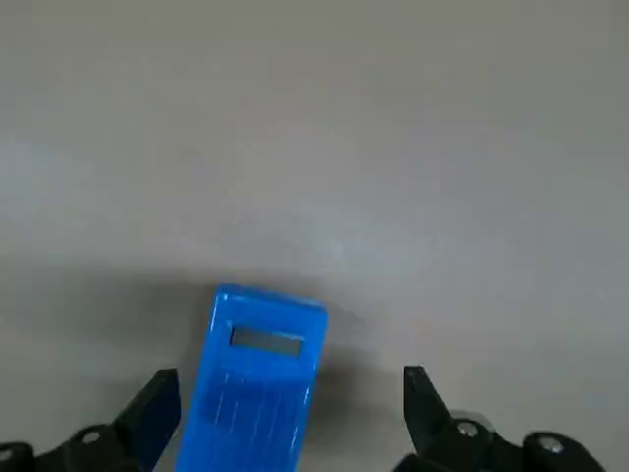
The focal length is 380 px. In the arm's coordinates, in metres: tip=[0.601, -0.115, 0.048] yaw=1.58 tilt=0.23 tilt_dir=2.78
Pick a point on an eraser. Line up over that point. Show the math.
Eraser: at (254, 388)
Where the gripper would land: (294, 367)
Error right in the image ≈ -0.017 m
Error up in the image ≈ -0.008 m
Image right, in the arm's axes = (cos(yaw), sin(yaw)) = (cos(1.58), sin(1.58)) = (-0.009, 1.000)
Image up, in the arm's axes = (-sin(yaw), cos(yaw)) = (-1.000, -0.009)
Move = error right × image right + error up × image up = -0.017 × (-0.009, 1.000) + (-0.008) × (-1.000, -0.009) = (0.008, -0.017) m
Goal = tip + move = (0.601, -0.115) + (0.008, -0.017) = (0.609, -0.132) m
Distance to move = √(0.008² + (-0.017)²) = 0.019 m
Lined up before the move (within 0.02 m)? 0.019 < 0.02, so yes
